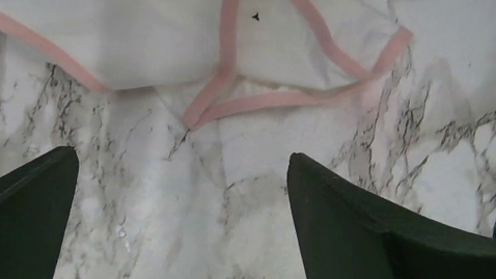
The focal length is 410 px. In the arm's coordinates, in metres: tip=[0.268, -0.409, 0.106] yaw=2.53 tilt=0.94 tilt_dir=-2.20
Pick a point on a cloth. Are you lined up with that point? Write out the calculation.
Cloth: pixel (164, 9)
Going straight down, the gripper lands at: (182, 155)
Gap right in the picture ≈ -0.008 m
Gap up in the picture ≈ 0.076 m
Picture right, in the arm's axes = (cos(yaw), sin(yaw)) = (cos(2.53), sin(2.53)) = (-0.819, 0.574)
Picture up, in the arm's axes = (-sin(yaw), cos(yaw)) = (-0.574, -0.819)
Move = gap right × picture right + gap up × picture up = -0.008 × (-0.819, 0.574) + 0.076 × (-0.574, -0.819) = (-0.037, -0.067) m
New position = tip + move = (0.268, -0.409) + (-0.037, -0.067) = (0.231, -0.476) m
Distance to move = √((-0.037)² + (-0.067)²) = 0.077 m
Lined up (within 0.02 m)? 0.077 ≥ 0.02, so no
